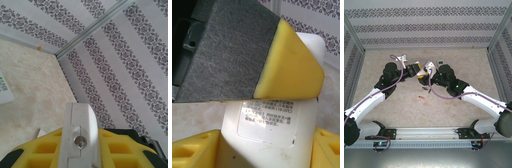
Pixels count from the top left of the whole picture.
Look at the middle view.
fingertips—the white remote seen at (269, 120) distance?
Answer:
About 2.3 centimetres
